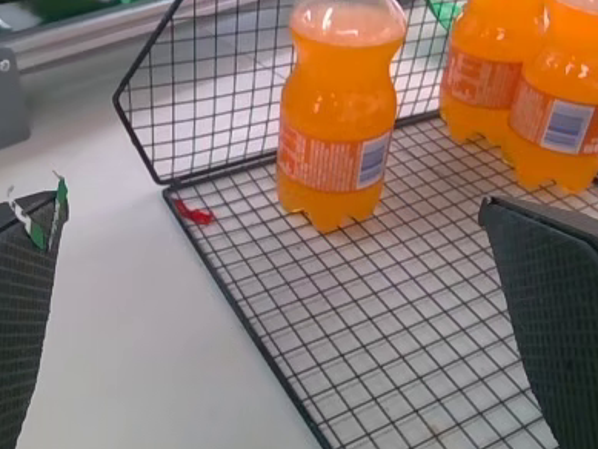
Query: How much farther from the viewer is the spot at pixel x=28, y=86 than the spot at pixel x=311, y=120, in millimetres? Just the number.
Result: 155
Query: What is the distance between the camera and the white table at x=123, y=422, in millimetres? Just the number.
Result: 247
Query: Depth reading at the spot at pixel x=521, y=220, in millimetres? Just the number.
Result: 93
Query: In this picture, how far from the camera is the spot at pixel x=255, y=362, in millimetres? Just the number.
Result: 275
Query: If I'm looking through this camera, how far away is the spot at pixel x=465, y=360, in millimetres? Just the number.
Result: 287
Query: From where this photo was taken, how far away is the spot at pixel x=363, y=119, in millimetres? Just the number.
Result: 296
